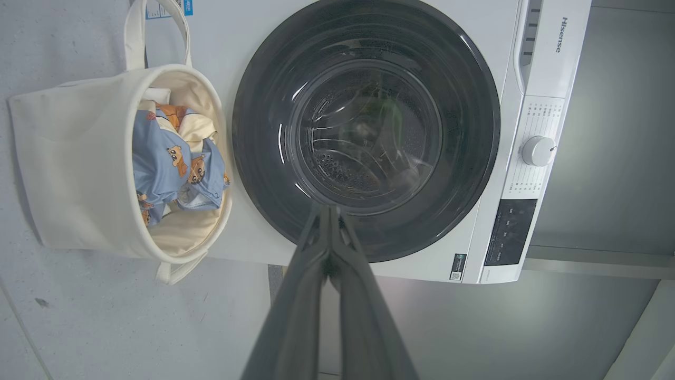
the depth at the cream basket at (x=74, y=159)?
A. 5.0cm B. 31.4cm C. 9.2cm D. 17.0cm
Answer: B. 31.4cm
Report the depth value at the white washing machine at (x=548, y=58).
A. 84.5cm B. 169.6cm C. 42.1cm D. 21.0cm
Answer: C. 42.1cm
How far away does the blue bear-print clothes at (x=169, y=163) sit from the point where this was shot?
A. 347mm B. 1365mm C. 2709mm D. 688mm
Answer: A. 347mm
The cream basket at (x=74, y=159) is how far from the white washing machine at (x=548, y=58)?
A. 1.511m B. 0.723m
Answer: B. 0.723m
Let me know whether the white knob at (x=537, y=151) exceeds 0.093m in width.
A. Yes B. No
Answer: B. No
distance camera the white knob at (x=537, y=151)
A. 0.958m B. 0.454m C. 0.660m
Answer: B. 0.454m
